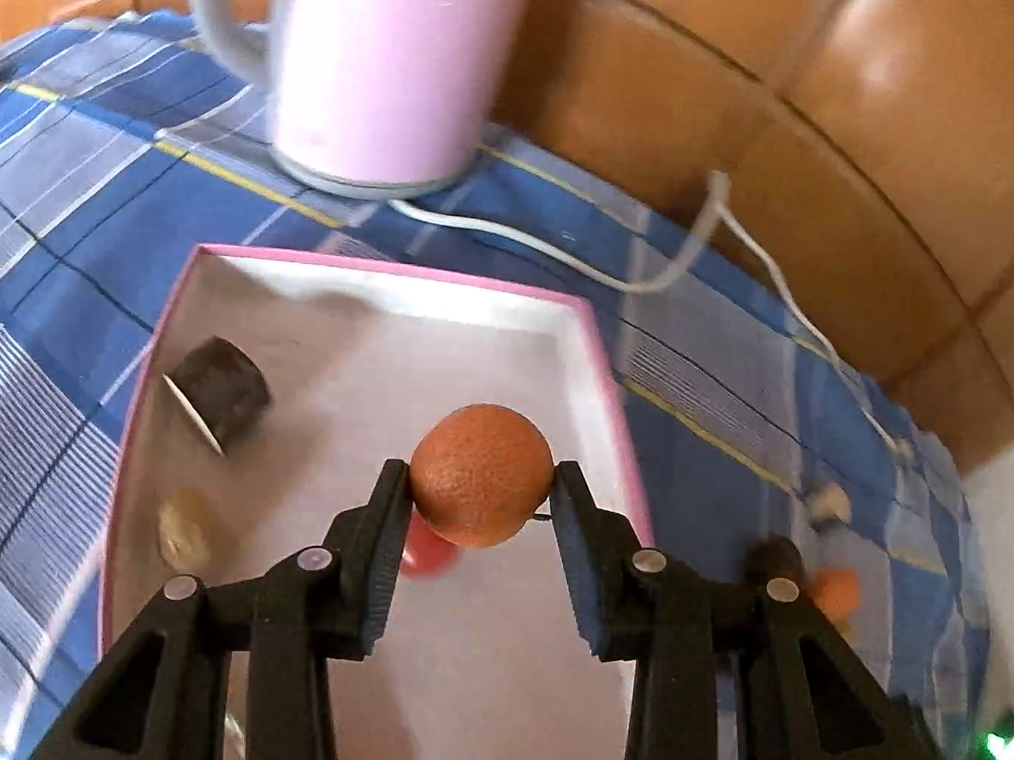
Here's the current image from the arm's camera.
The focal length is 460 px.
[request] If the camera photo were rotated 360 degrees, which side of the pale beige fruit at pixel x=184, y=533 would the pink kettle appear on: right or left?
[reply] right
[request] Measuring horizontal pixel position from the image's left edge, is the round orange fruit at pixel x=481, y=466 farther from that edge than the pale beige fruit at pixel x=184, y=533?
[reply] yes
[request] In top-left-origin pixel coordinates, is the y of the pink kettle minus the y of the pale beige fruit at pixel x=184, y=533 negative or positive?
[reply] negative
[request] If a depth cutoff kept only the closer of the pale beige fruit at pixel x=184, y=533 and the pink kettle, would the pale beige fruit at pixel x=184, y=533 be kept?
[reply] yes
